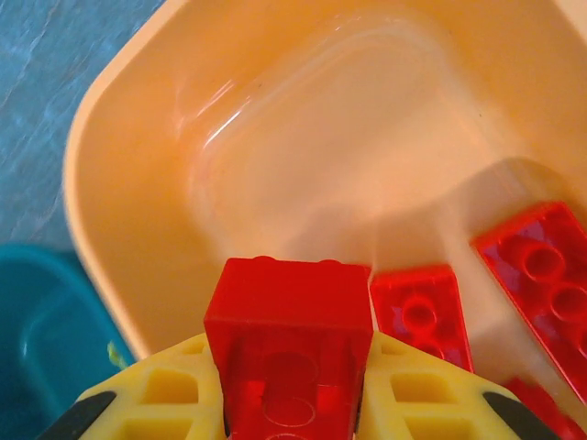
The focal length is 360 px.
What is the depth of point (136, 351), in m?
0.13
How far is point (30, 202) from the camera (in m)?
0.23
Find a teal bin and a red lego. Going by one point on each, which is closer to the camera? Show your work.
Teal bin: at (58, 329), depth ≈ 22.4 cm
Red lego: at (288, 324), depth ≈ 6.1 cm
Comparison: 6.1 < 22.4
Answer: red lego
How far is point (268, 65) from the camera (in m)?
0.15
